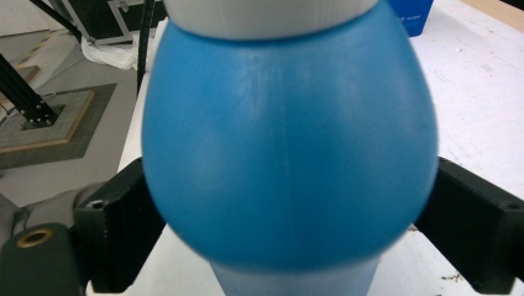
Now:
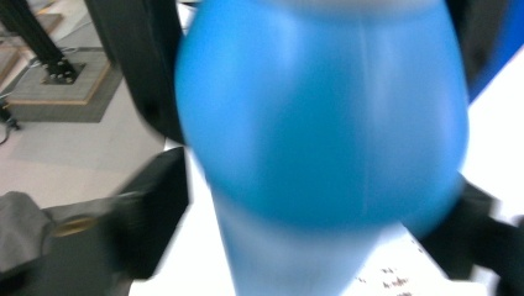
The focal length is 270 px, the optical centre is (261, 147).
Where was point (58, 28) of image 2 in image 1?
[35, 79]
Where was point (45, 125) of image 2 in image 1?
[26, 169]
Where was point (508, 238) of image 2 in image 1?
out of view
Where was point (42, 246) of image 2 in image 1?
[14, 229]
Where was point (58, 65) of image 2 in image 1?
[37, 109]
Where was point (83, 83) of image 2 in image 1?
[63, 122]
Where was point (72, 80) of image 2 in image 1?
[51, 122]
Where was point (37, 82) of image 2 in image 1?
[16, 129]
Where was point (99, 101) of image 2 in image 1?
[81, 138]
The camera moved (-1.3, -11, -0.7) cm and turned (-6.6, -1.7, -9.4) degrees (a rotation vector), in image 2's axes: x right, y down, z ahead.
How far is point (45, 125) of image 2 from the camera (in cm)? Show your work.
Match in image 1: (26, 169)
Lens distortion: small
With the camera's turn undone = (26, 169) rotated by (6.6, 1.7, 9.4) degrees = (41, 101)
Disparity in y = 101 - 125 = -24 px
Pixels from centre = 101 - 147 = -46 px
Depth = (focal length · move down - pixels from centre · move ahead) / disparity = (270 · (-11) - (-46) · (-0.7)) / (-24) = (-2970 - 32.2) / (-24) = -3002.2 / (-24) = 125.1 cm
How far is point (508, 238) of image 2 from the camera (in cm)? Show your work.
Match in image 1: out of view, so can't triangulate
Estimated depth ≈ 5.6 cm
